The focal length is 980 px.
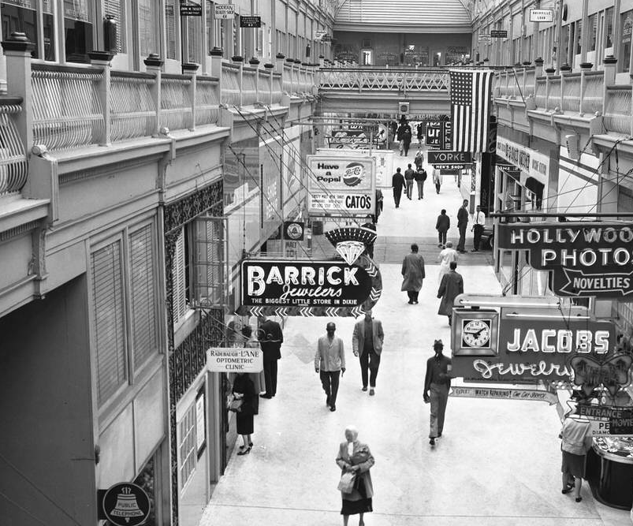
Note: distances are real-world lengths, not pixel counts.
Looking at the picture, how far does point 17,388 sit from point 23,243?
86.4 inches

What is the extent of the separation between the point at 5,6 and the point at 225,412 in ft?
26.9

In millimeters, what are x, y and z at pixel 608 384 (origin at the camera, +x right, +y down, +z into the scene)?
(3455, 1436, 11439)

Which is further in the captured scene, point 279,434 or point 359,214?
point 359,214

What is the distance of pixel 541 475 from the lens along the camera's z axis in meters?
16.0

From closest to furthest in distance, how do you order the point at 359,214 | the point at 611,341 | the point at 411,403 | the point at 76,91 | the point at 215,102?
1. the point at 76,91
2. the point at 611,341
3. the point at 215,102
4. the point at 411,403
5. the point at 359,214

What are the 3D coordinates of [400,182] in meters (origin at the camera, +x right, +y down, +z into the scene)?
(3.98, -3.78, 46.36)

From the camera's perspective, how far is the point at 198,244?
1433cm

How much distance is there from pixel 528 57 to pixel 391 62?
35959 millimetres

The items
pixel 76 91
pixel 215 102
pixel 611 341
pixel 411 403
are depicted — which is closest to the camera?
pixel 76 91

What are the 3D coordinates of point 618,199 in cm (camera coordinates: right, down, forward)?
(440, -92, 1418)

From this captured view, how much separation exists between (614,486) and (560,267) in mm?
5998

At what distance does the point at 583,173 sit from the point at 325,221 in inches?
648

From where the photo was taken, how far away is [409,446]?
56.6 ft

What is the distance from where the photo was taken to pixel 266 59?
29.7 metres

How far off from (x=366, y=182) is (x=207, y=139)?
1507cm

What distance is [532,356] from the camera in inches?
463

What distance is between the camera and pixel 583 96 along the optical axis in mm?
16470

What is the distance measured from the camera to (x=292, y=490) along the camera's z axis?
15370mm

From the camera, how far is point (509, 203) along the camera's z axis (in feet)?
102

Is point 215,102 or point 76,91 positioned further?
point 215,102

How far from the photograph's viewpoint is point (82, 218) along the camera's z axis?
8.94 metres
